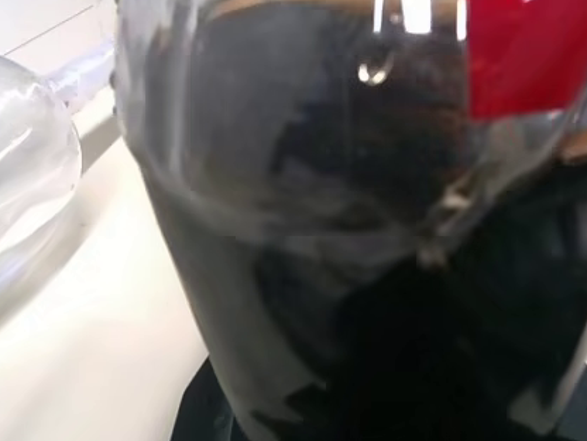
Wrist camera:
1. does the spot at pixel 14,174 exceed 0.095 meters in distance from the camera
Yes.
2. Any idea how far the spot at pixel 81,60 is from the spot at pixel 11,413?
0.124 meters.
3. closer to camera: the spot at pixel 11,413 or the spot at pixel 109,190?
The spot at pixel 11,413.
4. Find out if the spot at pixel 91,348 is farther than 0.39 meters from the camera
No.
